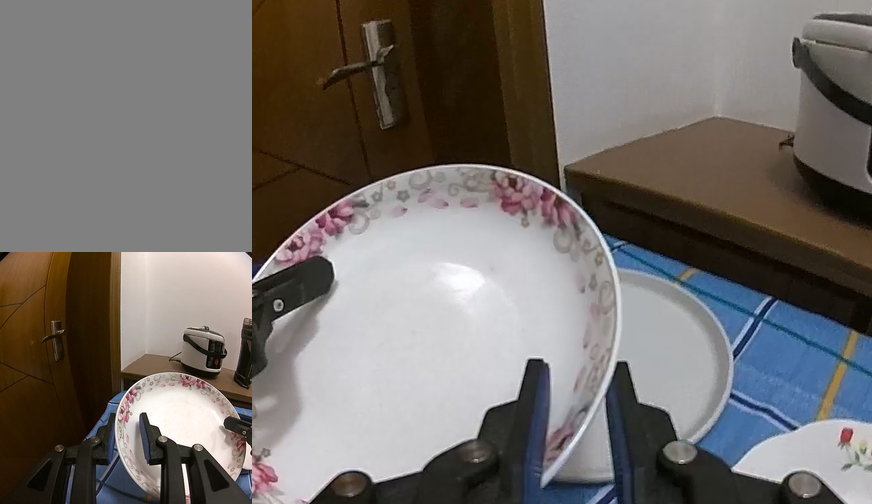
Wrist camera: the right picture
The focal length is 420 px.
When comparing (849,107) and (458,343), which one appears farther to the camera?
(849,107)

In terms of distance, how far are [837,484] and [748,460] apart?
6.1cm

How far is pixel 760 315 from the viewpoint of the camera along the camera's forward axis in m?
0.299

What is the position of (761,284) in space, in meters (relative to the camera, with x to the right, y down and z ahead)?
(0.191, 0.030, 0.360)

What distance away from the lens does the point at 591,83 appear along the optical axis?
0.482 m

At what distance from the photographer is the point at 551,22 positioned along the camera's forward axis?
40.8 centimetres

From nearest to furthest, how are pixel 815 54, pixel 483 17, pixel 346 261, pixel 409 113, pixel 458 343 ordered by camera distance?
1. pixel 458 343
2. pixel 346 261
3. pixel 815 54
4. pixel 483 17
5. pixel 409 113

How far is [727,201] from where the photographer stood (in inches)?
15.24

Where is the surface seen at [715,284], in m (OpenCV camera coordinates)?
(0.134, 0.028, 0.343)

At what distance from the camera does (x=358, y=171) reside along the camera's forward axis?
51.5 cm

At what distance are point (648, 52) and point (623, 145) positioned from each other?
14.7 cm

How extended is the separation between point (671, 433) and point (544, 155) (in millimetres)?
410

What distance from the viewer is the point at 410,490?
0.066 meters

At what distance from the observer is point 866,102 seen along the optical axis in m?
0.267

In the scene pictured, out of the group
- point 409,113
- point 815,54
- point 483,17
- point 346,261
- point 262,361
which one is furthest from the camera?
point 409,113

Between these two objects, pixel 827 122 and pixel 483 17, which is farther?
pixel 483 17

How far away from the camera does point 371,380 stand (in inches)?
5.64

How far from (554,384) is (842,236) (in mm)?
317

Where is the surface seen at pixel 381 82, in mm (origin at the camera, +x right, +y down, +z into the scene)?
(-247, -235, 493)

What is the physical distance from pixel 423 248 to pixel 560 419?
0.104 m

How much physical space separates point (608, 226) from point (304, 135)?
1.356 feet

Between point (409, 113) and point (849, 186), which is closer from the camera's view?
point (849, 186)

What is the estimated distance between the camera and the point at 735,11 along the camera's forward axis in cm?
59.5
